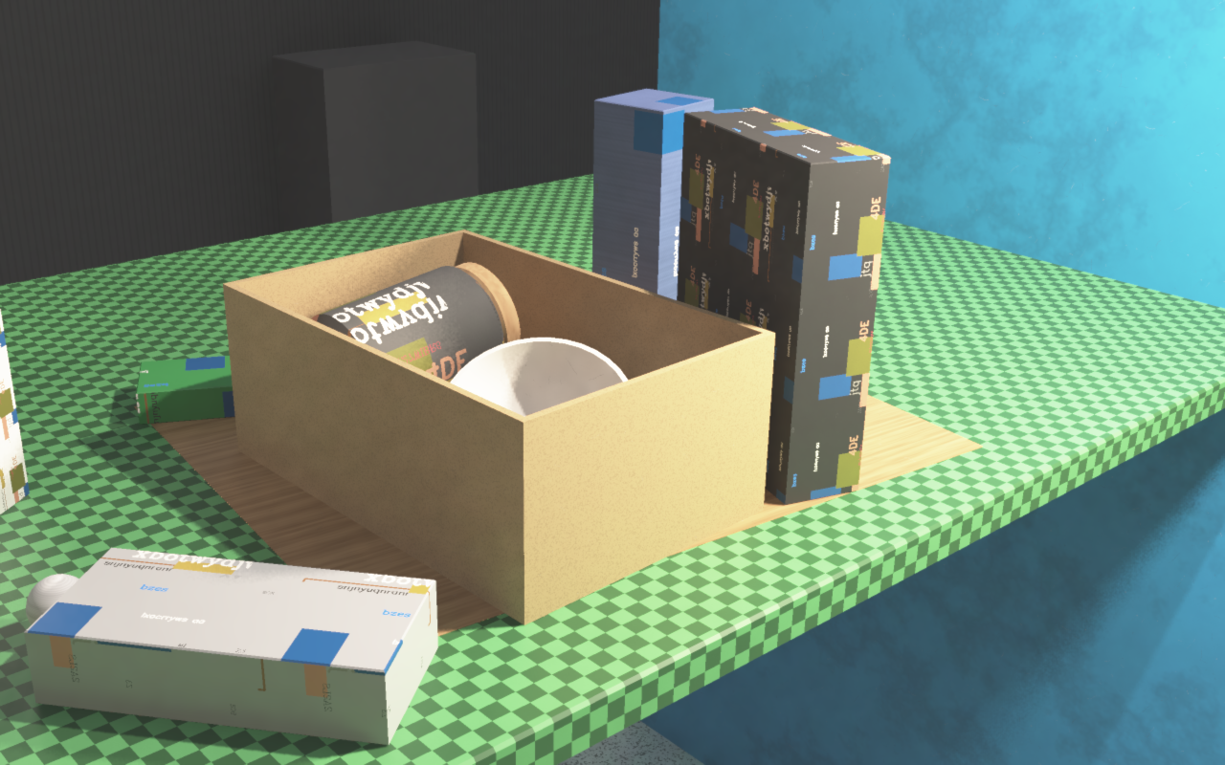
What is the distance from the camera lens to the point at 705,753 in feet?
6.589

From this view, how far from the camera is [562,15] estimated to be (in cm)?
467.7

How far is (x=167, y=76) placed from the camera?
3.537 m

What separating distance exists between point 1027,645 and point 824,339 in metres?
0.825

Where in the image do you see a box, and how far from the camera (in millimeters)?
[237, 644], 639 millimeters

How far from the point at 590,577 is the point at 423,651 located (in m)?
0.117

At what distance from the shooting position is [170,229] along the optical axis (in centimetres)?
366.0

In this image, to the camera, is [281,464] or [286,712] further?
[281,464]

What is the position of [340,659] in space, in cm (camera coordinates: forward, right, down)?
(63.0, -12.6, 12.8)

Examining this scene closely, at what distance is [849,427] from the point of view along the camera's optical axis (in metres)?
0.871

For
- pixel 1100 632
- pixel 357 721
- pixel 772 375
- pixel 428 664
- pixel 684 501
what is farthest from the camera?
pixel 1100 632

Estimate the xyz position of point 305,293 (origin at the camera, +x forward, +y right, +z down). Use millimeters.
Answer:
(930, -209, -61)

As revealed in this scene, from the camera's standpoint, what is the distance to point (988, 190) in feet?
4.654

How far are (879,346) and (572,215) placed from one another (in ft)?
1.586

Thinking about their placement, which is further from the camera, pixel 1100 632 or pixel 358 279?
pixel 1100 632

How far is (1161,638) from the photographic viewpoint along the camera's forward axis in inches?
54.79

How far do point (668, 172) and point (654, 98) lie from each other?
68 mm

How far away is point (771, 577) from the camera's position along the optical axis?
0.789 m
